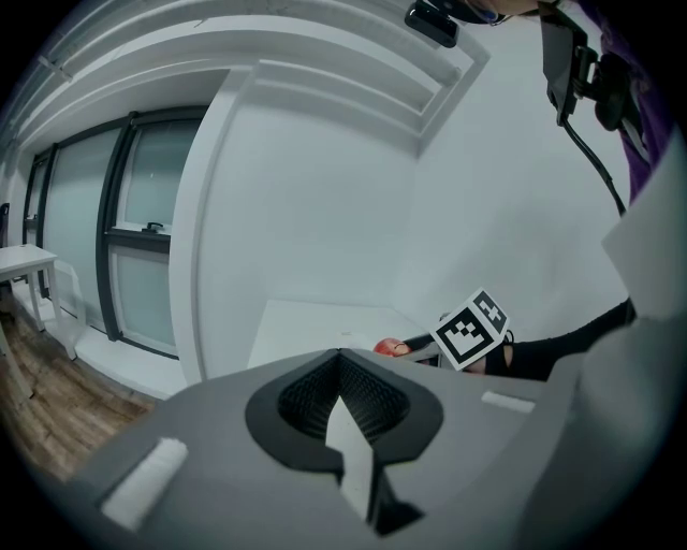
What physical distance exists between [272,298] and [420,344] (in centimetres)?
58.1

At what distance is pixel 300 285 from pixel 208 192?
543mm

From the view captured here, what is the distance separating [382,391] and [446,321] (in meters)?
0.158

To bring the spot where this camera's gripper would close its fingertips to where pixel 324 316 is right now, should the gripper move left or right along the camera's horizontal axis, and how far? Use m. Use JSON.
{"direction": "left", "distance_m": 0.073}

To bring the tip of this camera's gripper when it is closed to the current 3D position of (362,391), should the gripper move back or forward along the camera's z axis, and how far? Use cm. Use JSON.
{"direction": "back", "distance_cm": 3.3}

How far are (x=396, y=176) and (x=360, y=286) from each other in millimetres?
575

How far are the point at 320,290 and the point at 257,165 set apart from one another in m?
0.589

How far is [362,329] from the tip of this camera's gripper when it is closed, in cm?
45.7

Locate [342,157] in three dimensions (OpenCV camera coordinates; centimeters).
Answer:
(0.3, -51.0, 62.4)

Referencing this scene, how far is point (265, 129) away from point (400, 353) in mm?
891

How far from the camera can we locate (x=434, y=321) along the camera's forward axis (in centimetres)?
59.0

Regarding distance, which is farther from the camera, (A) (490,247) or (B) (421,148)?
(B) (421,148)

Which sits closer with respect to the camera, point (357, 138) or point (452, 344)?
point (452, 344)

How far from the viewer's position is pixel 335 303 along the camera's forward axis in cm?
74.3

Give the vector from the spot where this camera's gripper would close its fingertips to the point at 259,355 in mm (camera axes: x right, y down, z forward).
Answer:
(-190, 126, 200)

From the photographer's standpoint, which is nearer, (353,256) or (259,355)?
(259,355)

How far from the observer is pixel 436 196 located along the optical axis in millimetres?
630

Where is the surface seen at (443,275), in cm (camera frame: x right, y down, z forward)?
(40.0, 1.0, 57.8)

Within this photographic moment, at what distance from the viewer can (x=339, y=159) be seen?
0.622 meters

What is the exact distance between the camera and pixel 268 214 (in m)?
0.590

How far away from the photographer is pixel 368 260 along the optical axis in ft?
2.471

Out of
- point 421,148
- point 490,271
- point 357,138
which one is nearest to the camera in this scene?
point 490,271

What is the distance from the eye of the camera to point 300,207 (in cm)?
61.9

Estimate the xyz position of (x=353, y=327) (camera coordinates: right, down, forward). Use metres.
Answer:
(0.039, 0.188, 0.546)

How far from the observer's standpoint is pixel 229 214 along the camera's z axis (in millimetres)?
543

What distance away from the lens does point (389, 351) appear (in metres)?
0.267

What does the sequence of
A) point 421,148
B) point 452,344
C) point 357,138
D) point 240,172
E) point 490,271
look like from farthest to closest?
1. point 421,148
2. point 357,138
3. point 240,172
4. point 490,271
5. point 452,344
